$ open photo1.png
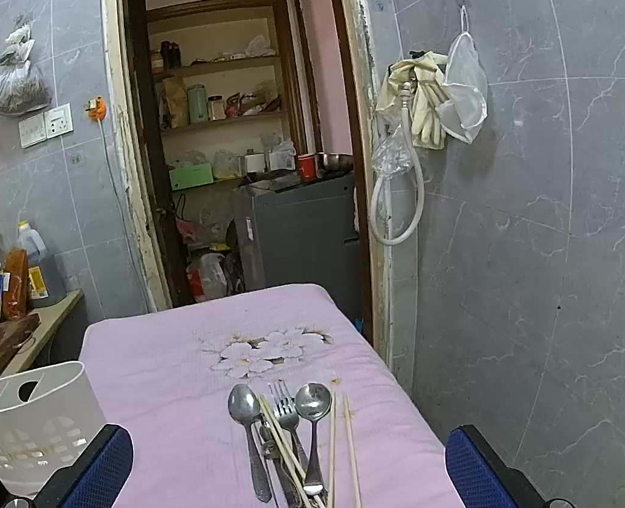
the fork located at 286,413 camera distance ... 40.2 centimetres
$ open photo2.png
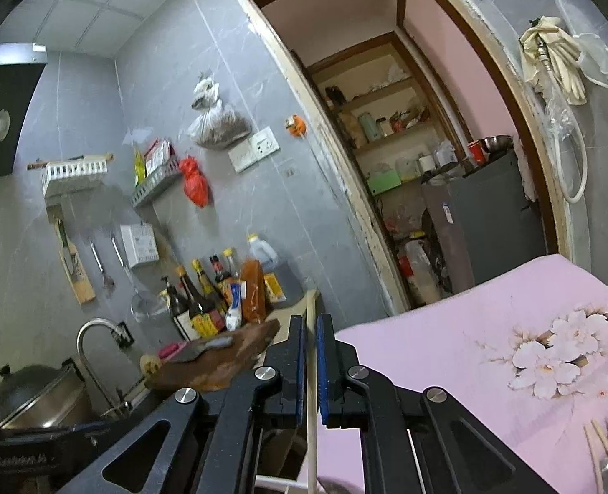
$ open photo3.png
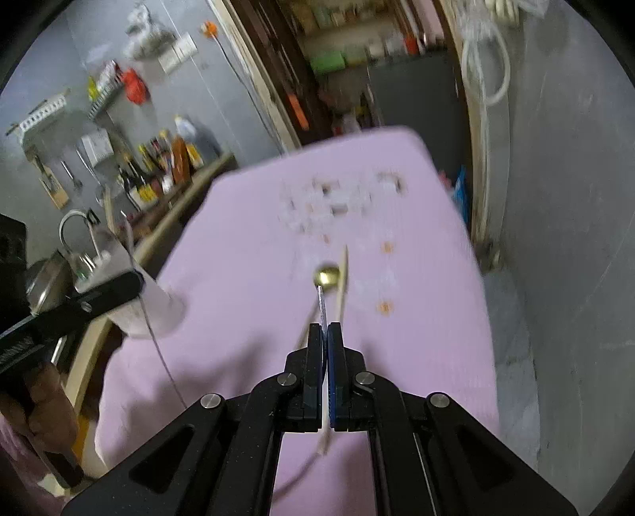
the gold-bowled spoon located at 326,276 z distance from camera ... 22.3 centimetres
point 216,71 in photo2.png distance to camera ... 74.7 centimetres
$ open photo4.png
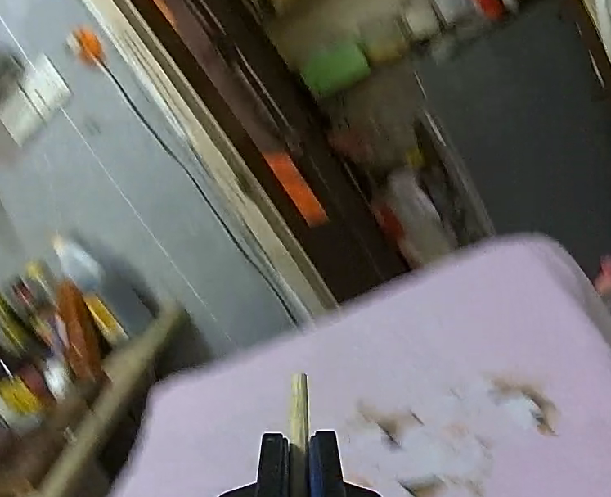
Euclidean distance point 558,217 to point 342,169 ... 76.1 centimetres
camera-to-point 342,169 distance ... 167.9 centimetres
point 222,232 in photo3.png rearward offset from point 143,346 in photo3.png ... 11.9 centimetres
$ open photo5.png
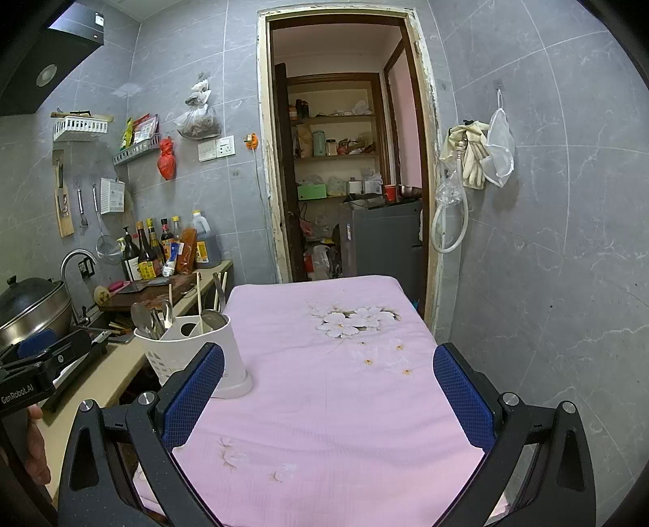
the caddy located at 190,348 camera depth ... 31.1 centimetres
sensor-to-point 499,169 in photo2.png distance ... 87.7 centimetres
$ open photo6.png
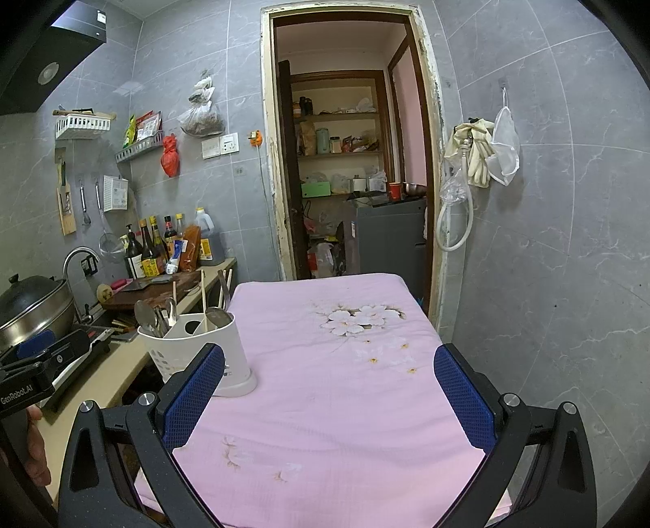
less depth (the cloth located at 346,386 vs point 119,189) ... The cloth located at 346,386
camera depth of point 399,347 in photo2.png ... 36.2 centimetres
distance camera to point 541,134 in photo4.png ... 106.2 centimetres
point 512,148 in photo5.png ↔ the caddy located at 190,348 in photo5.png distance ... 95.0 centimetres
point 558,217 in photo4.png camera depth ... 112.9 centimetres
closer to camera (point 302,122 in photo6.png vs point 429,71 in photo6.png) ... Point 429,71 in photo6.png
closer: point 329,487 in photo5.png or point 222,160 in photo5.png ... Point 329,487 in photo5.png
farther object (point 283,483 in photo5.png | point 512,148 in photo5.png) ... Point 512,148 in photo5.png
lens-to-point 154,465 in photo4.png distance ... 46.8 centimetres
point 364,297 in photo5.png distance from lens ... 65.0 centimetres
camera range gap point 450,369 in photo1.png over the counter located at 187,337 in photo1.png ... 46.5 centimetres
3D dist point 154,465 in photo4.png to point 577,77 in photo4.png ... 114.1 centimetres
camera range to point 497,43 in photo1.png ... 64.5 centimetres
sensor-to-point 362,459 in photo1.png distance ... 32.4 centimetres
